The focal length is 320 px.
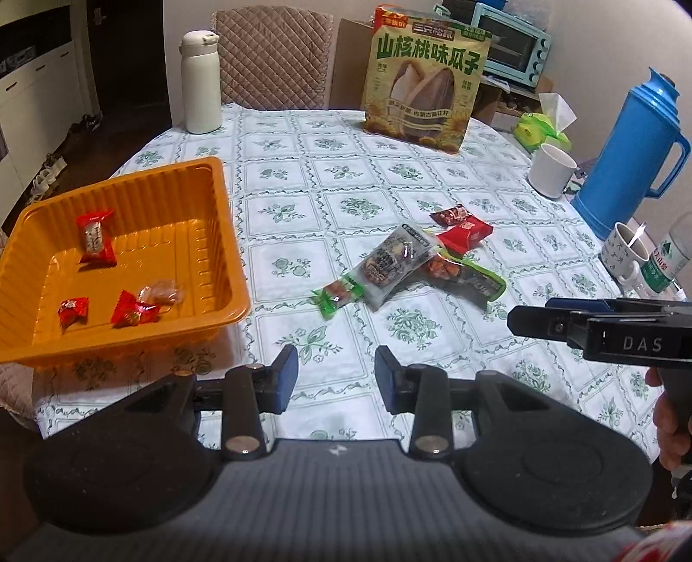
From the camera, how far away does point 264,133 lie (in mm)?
502

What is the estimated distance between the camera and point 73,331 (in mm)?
234

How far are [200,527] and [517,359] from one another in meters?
0.322

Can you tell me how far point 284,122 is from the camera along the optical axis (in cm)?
54.9

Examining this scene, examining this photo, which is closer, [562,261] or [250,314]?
[250,314]

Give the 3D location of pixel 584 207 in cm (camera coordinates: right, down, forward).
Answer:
(47.9, -12.8, 48.1)

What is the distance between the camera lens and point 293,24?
2.862 feet

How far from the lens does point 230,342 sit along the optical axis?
262 millimetres

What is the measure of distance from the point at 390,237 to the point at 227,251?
0.154 meters

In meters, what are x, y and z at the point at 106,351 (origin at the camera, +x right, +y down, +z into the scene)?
(-0.192, 0.064, 0.212)

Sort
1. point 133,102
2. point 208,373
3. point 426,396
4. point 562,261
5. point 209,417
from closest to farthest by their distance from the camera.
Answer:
point 426,396
point 209,417
point 208,373
point 562,261
point 133,102

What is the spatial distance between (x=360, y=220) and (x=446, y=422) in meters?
0.333

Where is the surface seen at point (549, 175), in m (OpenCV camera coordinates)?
(0.392, -0.182, 0.485)

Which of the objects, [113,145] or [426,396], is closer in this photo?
[426,396]

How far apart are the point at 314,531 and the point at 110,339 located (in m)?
0.207

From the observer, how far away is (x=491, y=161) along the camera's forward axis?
57.0 centimetres

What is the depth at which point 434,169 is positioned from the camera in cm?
50.1

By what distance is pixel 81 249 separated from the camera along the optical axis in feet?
0.977

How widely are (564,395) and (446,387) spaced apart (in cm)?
28.2

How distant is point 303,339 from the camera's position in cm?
27.3

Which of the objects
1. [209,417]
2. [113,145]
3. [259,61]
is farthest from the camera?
[113,145]

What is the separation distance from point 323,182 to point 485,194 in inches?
10.42

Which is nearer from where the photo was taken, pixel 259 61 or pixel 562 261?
pixel 562 261
